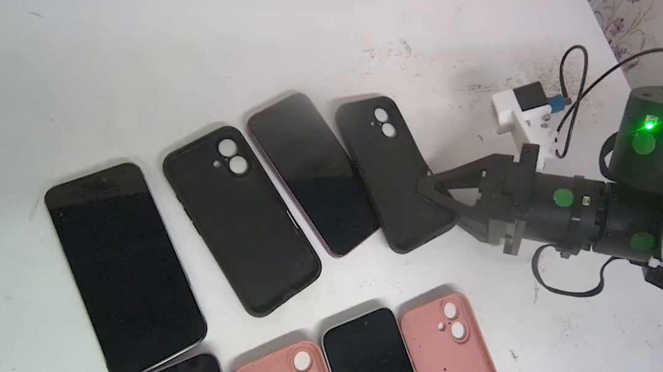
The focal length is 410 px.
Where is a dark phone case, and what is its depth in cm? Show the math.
Location: (238, 212)
Edge pixels: (195, 141), (290, 297)
Size in pixels = sqrt((290 - 195)^2 + (297 - 141)^2) = 183 px
Physical size ≈ 15.1 cm
Depth = focal length * physical size / size in pixels = 410 * 15.1 / 183 = 33.8 cm
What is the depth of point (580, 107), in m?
0.546
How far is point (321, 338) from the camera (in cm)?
34.6
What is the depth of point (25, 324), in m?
0.287
